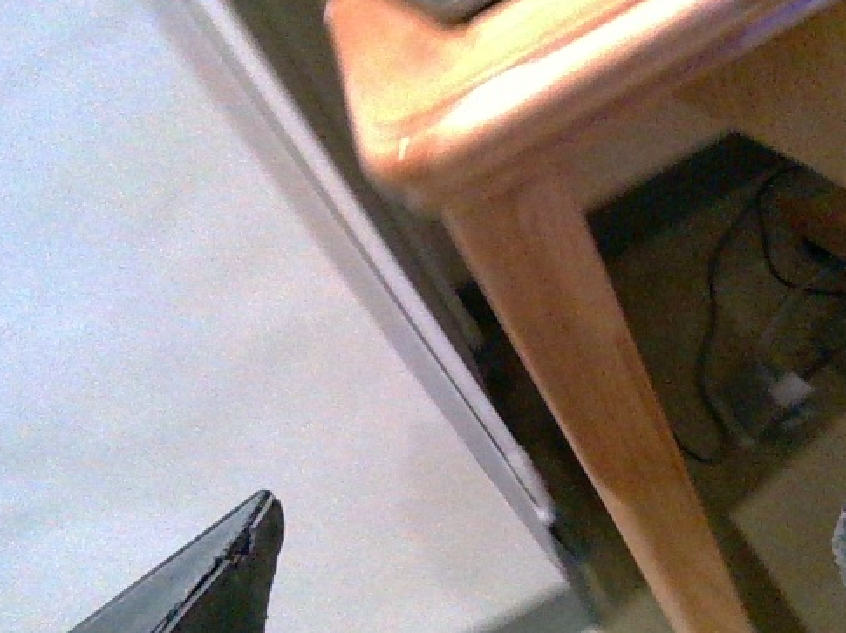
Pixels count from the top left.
[request] Distance of the table leg from the gripper fingertips, in metres? Answer in JSON.
[reply] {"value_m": 0.119}
